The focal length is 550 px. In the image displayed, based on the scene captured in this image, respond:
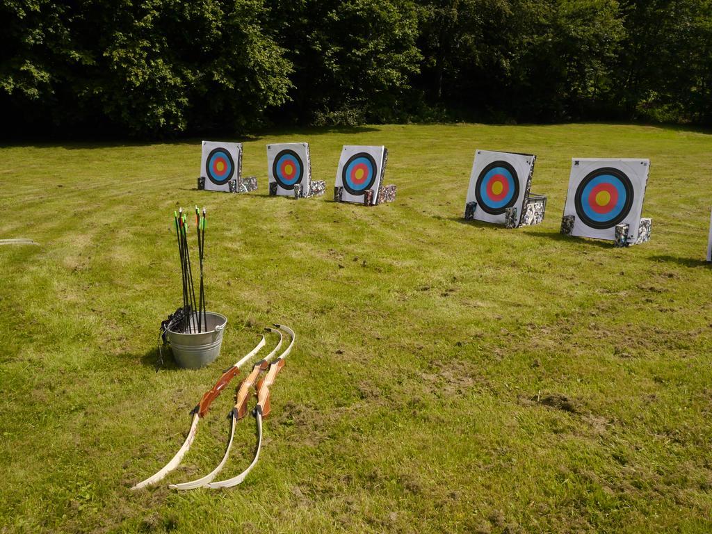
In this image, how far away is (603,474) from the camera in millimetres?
2959

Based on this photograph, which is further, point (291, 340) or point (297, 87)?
point (297, 87)

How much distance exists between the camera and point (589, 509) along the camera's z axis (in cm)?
272

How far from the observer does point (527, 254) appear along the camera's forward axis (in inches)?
281

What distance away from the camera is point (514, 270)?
21.3 feet

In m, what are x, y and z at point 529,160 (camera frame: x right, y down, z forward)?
(2.74, -1.68, 8.70)

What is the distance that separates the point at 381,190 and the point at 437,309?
5478 mm

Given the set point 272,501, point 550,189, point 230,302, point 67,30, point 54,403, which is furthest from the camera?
point 67,30

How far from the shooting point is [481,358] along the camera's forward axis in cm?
432

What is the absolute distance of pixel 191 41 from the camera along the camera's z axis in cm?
2102

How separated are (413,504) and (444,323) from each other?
238 cm

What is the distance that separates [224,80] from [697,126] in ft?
95.7

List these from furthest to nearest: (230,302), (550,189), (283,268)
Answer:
(550,189)
(283,268)
(230,302)

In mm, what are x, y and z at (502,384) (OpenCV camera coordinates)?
(1044, 836, 3934)

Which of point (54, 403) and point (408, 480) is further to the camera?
point (54, 403)

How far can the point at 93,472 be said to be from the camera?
3.08 metres

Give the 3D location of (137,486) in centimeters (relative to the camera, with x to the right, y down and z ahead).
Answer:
(-116, 117, 294)

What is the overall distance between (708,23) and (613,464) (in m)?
39.5

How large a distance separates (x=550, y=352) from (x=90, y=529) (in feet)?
11.0

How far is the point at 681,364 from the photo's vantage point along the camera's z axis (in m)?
4.09

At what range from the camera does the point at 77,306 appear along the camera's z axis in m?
5.51

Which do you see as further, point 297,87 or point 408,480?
point 297,87

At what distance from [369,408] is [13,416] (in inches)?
92.5
